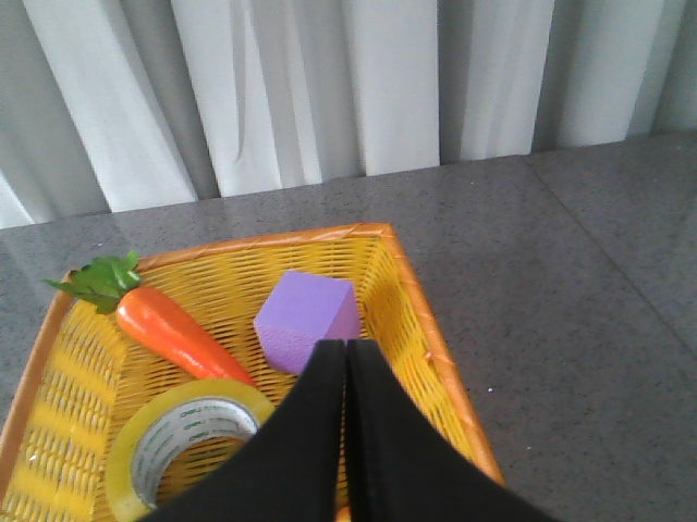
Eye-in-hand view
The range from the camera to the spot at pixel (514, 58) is 0.592 meters.
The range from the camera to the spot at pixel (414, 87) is 0.599 meters.
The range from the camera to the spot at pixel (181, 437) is 0.382 meters.
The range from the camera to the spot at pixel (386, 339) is 0.434 meters.
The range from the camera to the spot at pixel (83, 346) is 0.423 meters.
